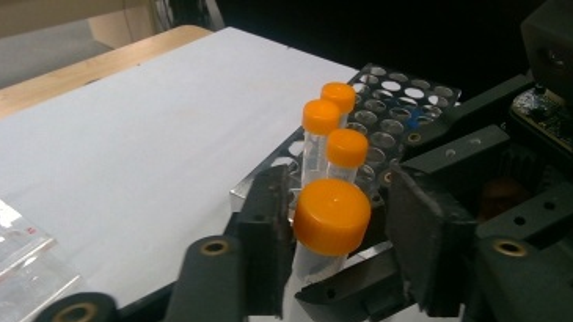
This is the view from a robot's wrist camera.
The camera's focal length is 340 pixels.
How wide is the orange cap at (333, 208) from the gripper's point of view?
21 mm

How far is the orange cap at (333, 208) from me, looking through this camera?
102 mm

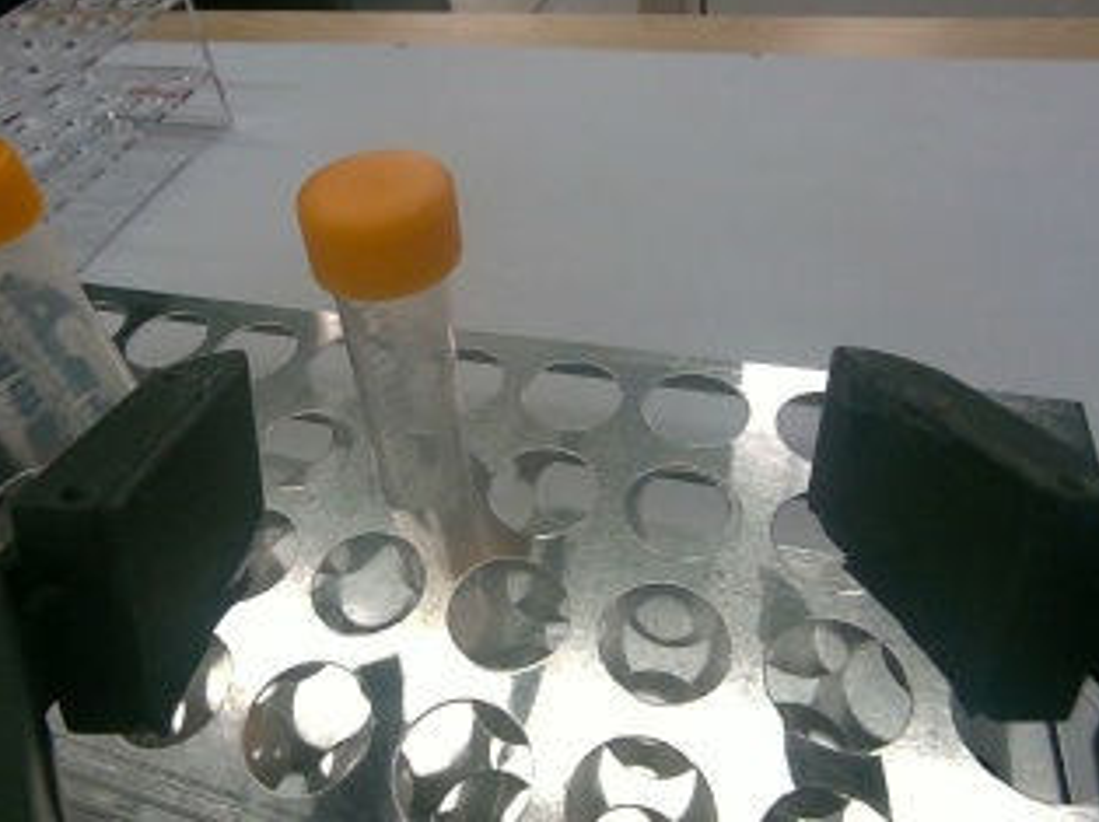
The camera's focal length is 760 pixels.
How far is the orange cap at (376, 201) from me, looking through this camera?
99 mm

